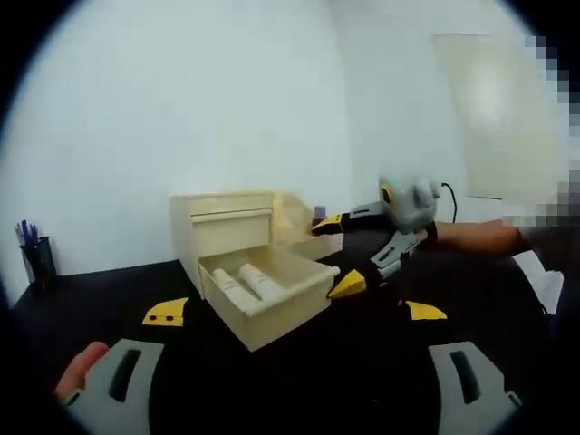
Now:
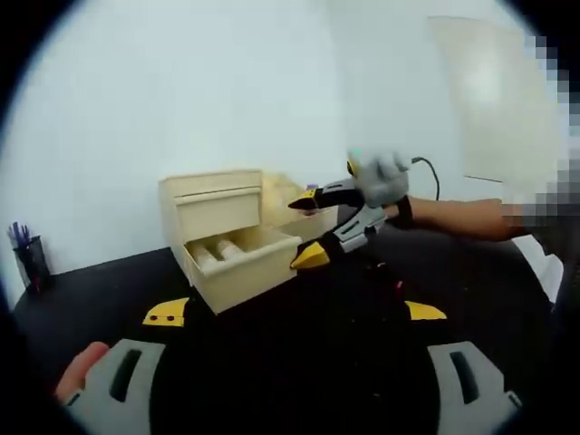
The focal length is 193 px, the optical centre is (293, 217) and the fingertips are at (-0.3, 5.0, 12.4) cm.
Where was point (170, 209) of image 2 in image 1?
[185, 226]
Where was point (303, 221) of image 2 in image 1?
[311, 241]
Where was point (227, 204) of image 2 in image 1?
[240, 224]
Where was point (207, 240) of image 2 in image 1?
[220, 257]
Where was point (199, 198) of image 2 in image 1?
[214, 218]
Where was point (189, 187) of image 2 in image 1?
[205, 206]
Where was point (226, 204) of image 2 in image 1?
[239, 224]
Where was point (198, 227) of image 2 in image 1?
[212, 245]
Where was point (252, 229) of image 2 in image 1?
[263, 248]
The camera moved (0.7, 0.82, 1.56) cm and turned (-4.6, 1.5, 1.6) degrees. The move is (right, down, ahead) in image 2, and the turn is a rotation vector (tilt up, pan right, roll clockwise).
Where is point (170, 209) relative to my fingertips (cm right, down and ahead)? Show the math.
Same point in image 1: (185, 226)
Lens distortion: too large to triangulate
Depth by eye ≈ 22.1 cm
Right of the camera ≈ -16.5 cm
Down from the camera ≈ -1.0 cm
Offset = (right, down, depth) - fingertips = (-16.5, -1.0, 22.1) - (-0.3, 5.0, 12.4) = (-16.2, -6.0, 9.7) cm
Is that point where the fingertips would close? no
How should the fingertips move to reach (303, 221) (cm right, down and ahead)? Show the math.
Same point in image 1: (311, 241)
Lens distortion: small
With the camera's turn undone = (311, 241) rotated by (4.6, -1.5, -1.6) degrees = (306, 225)
Parallax in y = 225 - 221 = 4 px, too small to triangulate
Depth by eye ≈ 36.0 cm
Right of the camera = (x - centre x) × depth / focal length = (303 - 293) × 36.0 / 193 = 1.9 cm
Down from the camera = (y - centre y) × depth / focal length = (221 - 217) × 36.0 / 193 = 0.7 cm
Offset = (right, down, depth) - fingertips = (1.9, 0.7, 36.0) - (-0.3, 5.0, 12.4) = (2.2, -4.3, 23.6) cm
Is that point where the fingertips would close? no
